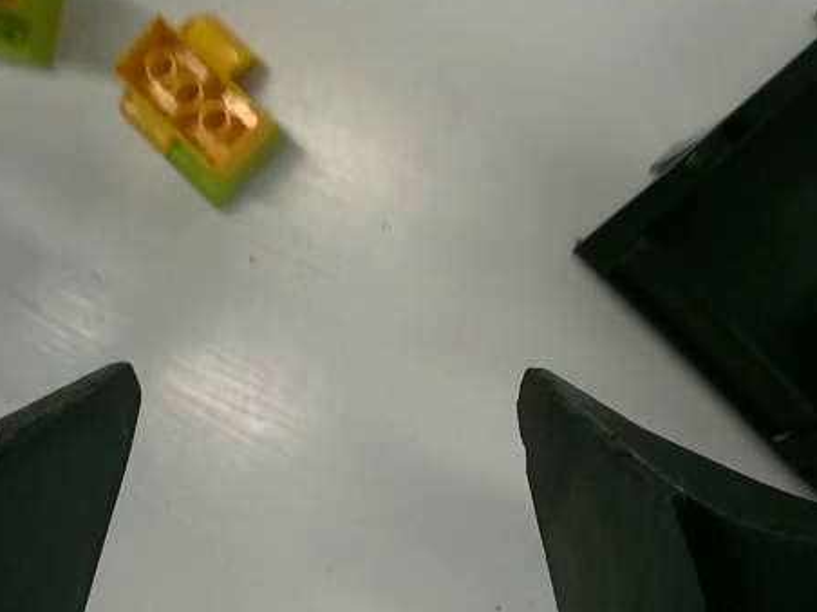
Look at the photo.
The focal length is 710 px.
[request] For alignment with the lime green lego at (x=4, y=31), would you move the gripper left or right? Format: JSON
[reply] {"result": "left"}
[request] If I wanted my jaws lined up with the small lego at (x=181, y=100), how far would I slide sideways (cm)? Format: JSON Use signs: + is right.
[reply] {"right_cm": -6.6}
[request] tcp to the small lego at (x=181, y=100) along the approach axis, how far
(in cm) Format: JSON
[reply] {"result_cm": 16.6}
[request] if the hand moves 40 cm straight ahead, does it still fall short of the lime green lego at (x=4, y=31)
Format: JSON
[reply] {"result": false}
